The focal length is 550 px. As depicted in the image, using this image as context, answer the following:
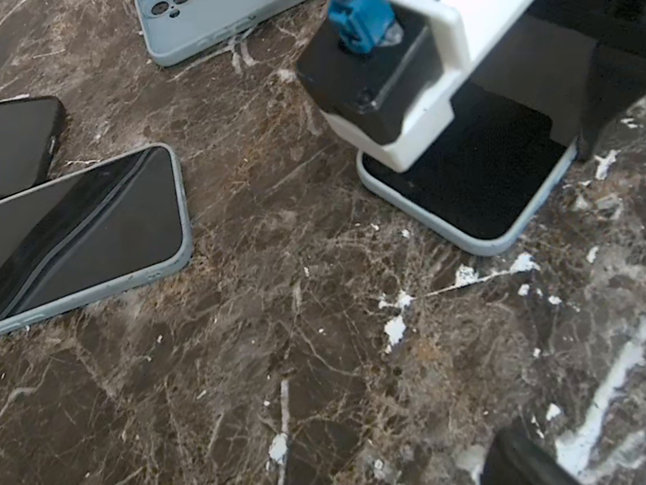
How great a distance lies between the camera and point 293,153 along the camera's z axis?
28.7cm

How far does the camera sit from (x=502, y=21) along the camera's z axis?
0.520 feet

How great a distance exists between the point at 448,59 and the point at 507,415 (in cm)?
12.4

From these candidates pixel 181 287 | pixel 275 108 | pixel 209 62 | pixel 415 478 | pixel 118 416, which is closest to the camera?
pixel 415 478

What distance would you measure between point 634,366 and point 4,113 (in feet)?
1.161

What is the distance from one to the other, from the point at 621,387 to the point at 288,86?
193 mm

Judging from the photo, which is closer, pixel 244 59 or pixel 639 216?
pixel 639 216

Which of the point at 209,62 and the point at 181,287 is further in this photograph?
the point at 209,62

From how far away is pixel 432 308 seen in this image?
24.3cm

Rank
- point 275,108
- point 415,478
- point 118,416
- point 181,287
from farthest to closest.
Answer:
point 275,108
point 181,287
point 118,416
point 415,478

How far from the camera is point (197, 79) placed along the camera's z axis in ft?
1.060

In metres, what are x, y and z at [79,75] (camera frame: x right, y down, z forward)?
(-0.169, -0.107, 0.346)

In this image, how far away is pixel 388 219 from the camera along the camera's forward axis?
0.862 feet

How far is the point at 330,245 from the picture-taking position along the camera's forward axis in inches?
10.32

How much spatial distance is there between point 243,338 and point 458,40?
0.151 m

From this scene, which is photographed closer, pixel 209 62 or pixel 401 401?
pixel 401 401

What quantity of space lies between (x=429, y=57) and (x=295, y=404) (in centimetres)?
13.9

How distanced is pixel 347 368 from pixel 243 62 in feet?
0.588

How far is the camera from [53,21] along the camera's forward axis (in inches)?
14.88

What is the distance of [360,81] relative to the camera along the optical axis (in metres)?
0.158

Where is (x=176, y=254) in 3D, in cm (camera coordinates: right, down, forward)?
(-7.2, 0.5, 26.2)

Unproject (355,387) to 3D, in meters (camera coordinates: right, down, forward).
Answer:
(0.010, 0.051, 0.235)

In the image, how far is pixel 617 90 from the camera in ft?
0.673
